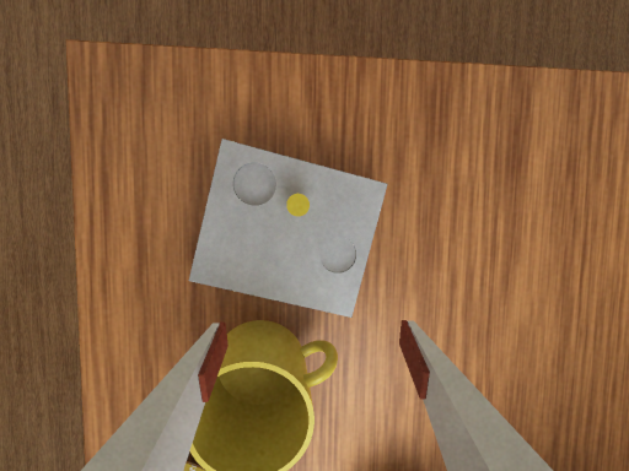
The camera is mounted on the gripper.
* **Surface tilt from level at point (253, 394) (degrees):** 0
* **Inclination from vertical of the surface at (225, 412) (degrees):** 1
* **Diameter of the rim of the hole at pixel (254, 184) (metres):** 0.036
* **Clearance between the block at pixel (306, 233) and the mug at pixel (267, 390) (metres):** 0.025
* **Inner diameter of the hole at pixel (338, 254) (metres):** 0.033
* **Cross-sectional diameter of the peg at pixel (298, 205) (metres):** 0.019
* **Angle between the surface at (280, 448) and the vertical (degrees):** 1
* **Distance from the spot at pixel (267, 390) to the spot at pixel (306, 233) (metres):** 0.166
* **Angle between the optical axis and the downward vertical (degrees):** 7
